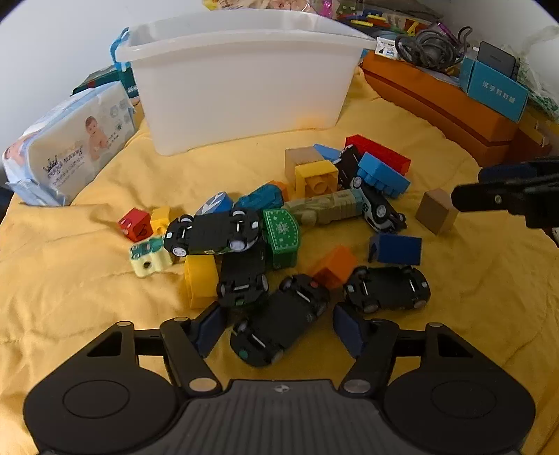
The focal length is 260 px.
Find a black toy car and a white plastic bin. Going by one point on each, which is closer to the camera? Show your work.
Black toy car: at (280, 329), depth ≈ 14.0 cm
White plastic bin: at (238, 77), depth ≈ 21.5 cm
Depths: 14.0 < 21.5
Closer: black toy car
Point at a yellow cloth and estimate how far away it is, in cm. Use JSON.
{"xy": [87, 280], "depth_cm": 16.0}
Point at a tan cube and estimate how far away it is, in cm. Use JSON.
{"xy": [437, 212], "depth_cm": 19.6}
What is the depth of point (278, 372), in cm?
13.4
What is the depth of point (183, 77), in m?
0.193
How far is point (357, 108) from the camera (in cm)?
36.3
